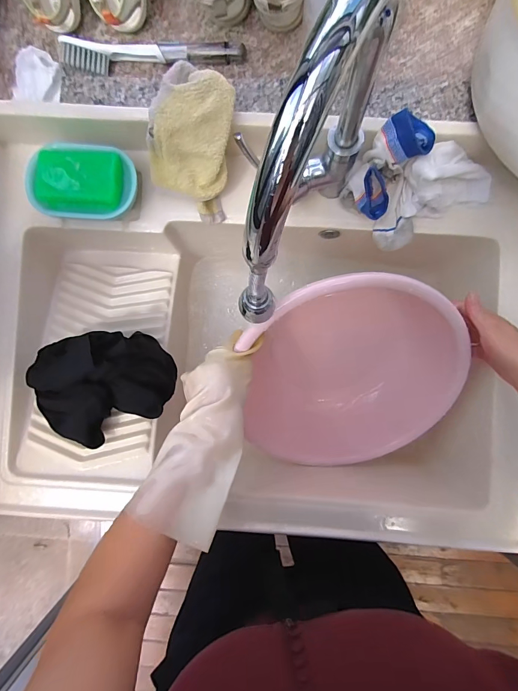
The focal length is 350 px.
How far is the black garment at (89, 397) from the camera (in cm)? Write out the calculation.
Edge pixels: (25, 382), (176, 382)
Real span parallel to the image plane ≈ 20.8 cm
Span in the image = 176 - 25 = 151 px
Distance = focal length · real span / span in the image = 350 · 20.8 / 151 = 48.2 cm
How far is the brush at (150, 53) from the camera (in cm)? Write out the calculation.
Edge pixels: (60, 52), (244, 59)
Real span parallel to the image plane ≈ 25.0 cm
Span in the image = √((244 - 60)² + (59 - 52)²) = 184 px
Distance = focal length · real span / span in the image = 350 · 25.0 / 184 = 47.6 cm
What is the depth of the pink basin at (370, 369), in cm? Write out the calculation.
Edge pixels: (252, 366), (470, 366)
Real span parallel to the image plane ≈ 32.3 cm
Span in the image = 470 - 252 = 218 px
Distance = focal length · real span / span in the image = 350 · 32.3 / 218 = 51.9 cm
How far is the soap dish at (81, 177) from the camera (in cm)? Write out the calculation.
Edge pixels: (25, 176), (138, 186)
Real span parallel to the image plane ≈ 15.6 cm
Span in the image = √((138 - 25)² + (186 - 176)²) = 113 px
Distance = focal length · real span / span in the image = 350 · 15.6 / 113 = 48.3 cm
